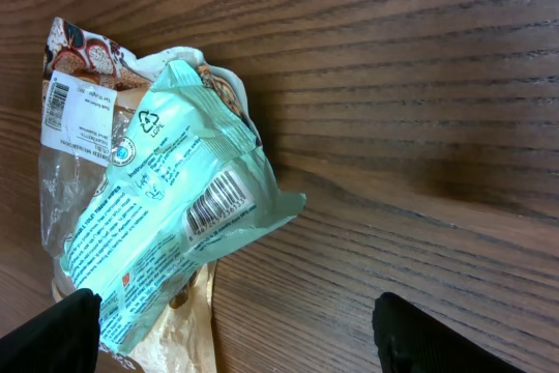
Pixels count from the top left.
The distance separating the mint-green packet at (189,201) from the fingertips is 5 centimetres.
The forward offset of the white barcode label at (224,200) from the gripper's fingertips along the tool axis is 4 centimetres.
